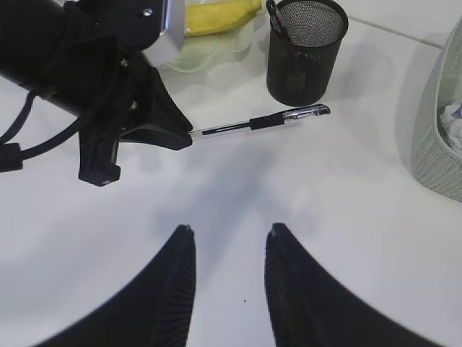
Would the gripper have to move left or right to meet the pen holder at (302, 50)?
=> Right
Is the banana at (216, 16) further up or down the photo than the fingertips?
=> Up
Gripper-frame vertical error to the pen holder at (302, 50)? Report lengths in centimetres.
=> 2.3cm up
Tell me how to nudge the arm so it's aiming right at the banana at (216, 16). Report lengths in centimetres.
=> 0.9cm to the left, then 4.9cm up
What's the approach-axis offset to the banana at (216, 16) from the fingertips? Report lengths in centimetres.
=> 41.8cm
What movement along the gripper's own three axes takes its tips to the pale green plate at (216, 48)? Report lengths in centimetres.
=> 1.0cm to the left, then 0.9cm up, then 42.6cm forward
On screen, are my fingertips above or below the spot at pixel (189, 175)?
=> Below
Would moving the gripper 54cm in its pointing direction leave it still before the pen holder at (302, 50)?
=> No
